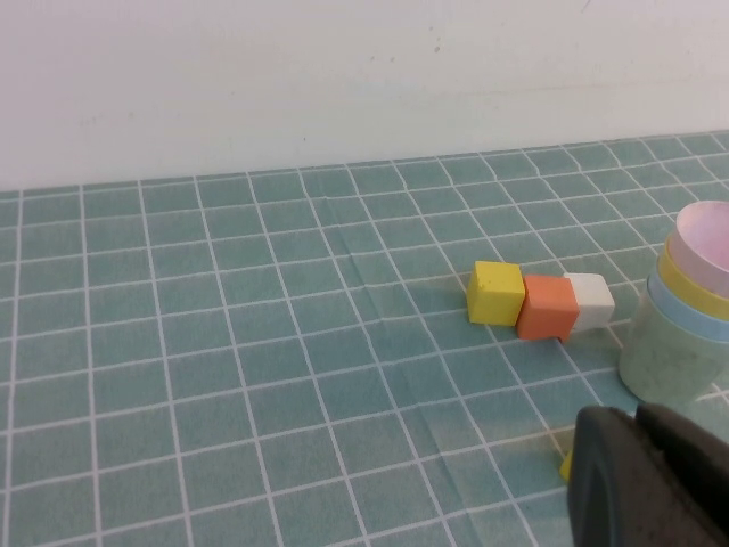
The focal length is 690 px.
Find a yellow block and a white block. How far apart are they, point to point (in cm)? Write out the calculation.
Yellow block: at (494, 296), depth ≈ 51.8 cm
White block: at (596, 302), depth ≈ 52.9 cm
Offset in the image plane ≈ 7.9 cm
Depth offset = 52.9 - 51.8 = 1.1 cm
Total distance = √(offset in the image plane² + depth offset²) = √(7.9² + 1.1²) = 8.0 cm
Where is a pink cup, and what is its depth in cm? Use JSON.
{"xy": [699, 239], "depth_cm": 42.0}
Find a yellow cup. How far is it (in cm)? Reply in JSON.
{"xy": [691, 293], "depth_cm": 42.2}
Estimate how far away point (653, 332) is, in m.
0.458
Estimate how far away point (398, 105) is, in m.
0.667
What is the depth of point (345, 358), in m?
0.500
